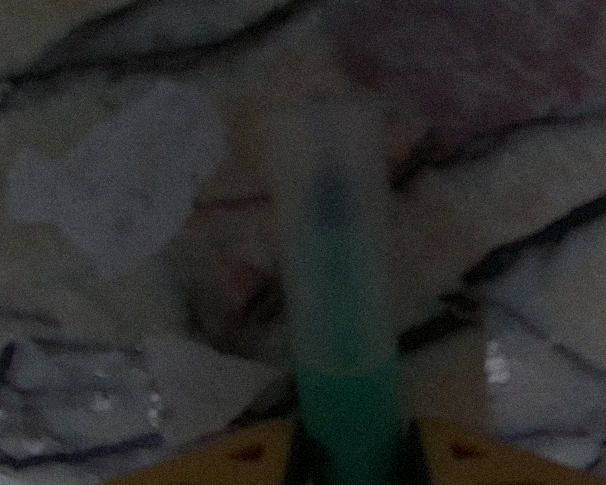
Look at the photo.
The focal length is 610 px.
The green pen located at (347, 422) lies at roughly 83 millimeters from the camera.
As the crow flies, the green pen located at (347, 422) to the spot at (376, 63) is 50 millimeters.
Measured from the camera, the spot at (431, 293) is 91 millimeters away.
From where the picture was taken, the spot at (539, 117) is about 82 millimeters away.
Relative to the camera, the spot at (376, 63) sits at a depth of 80 millimeters.
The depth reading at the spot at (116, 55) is 79 millimeters.
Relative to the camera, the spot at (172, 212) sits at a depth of 86 millimeters.
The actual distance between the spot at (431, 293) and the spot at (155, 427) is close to 52 millimeters.
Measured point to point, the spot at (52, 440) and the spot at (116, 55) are 70 millimeters apart.
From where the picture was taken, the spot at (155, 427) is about 98 millimeters away.
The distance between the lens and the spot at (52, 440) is 100 millimeters.
